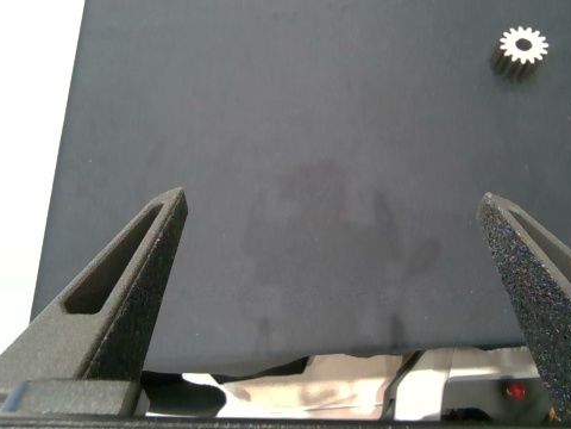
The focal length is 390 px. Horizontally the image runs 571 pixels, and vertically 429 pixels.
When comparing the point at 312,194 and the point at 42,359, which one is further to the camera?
the point at 312,194

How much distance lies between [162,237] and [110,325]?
0.030m

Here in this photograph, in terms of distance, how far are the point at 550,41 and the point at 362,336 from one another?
34.3 centimetres

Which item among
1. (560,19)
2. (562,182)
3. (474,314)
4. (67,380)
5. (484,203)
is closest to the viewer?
(67,380)

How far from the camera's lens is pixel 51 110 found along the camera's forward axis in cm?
42.6

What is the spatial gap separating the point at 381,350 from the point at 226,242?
0.158 metres

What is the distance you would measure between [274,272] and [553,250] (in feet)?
0.824

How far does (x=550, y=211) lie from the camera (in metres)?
0.319

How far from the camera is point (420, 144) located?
352mm

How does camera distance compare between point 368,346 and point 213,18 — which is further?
point 213,18

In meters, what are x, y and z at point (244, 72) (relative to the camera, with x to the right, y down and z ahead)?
(-0.042, -0.147, 0.400)

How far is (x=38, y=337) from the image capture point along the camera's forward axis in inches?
2.87

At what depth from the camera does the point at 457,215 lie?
1.074ft

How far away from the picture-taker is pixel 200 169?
14.56 inches

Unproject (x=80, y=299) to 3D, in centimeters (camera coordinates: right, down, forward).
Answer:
(-4.4, 1.8, 8.4)

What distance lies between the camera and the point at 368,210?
0.338 metres

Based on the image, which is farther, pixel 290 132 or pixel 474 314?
pixel 290 132

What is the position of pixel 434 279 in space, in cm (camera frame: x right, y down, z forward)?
(12.3, 5.3, 31.3)

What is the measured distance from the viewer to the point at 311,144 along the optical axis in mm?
365

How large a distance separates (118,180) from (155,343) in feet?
0.518

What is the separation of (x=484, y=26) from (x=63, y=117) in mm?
452

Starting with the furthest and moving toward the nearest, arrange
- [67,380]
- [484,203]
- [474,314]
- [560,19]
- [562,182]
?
[560,19] → [562,182] → [474,314] → [484,203] → [67,380]

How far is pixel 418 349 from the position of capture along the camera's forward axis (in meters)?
0.300
